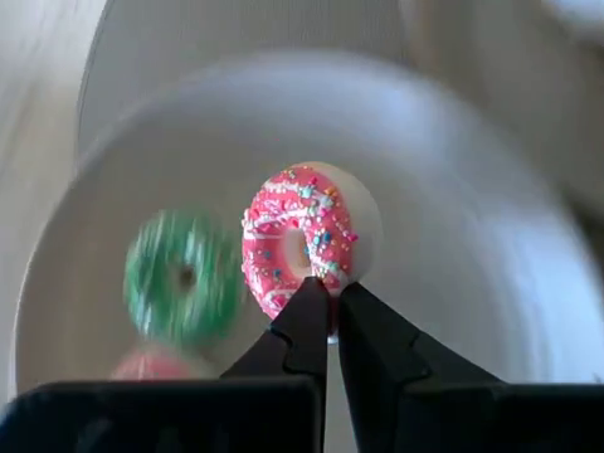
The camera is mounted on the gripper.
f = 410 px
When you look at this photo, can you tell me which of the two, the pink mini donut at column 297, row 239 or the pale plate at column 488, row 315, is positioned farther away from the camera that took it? pale plate
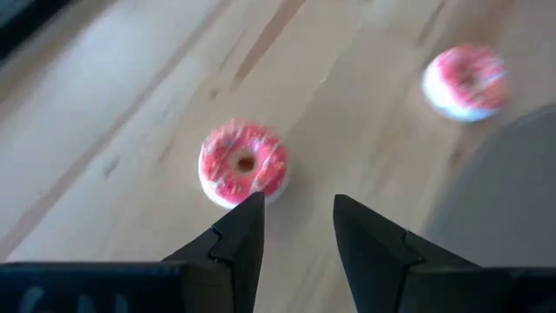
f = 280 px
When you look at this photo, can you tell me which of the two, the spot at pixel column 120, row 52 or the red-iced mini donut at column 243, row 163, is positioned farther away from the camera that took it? spot at pixel column 120, row 52
